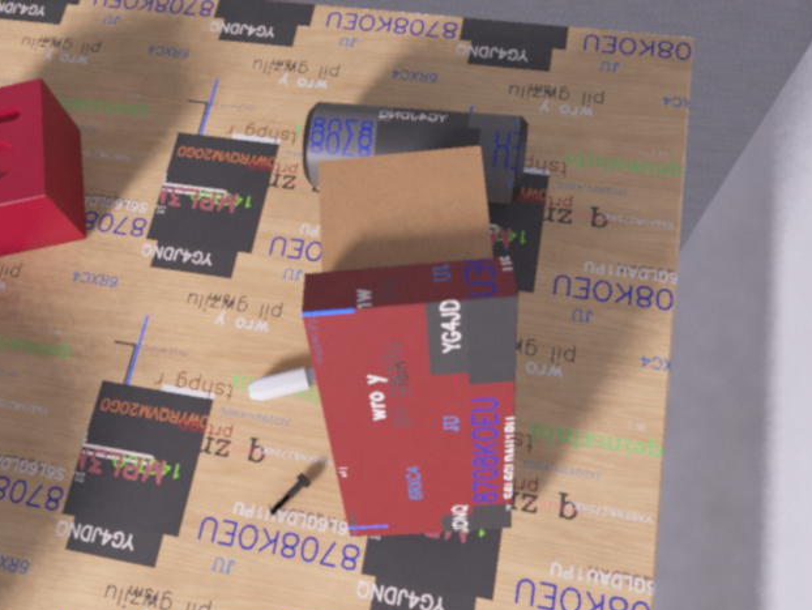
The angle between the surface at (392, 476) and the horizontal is 64 deg.
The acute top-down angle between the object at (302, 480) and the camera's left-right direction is 46 deg.
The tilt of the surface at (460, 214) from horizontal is 0 deg.
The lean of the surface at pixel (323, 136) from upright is 70 deg.
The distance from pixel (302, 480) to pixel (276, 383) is 5.9 centimeters.
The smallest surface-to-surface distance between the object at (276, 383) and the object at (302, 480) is 4.8 centimeters.
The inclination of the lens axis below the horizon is 69 deg.
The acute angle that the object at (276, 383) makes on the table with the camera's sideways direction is 14 deg.
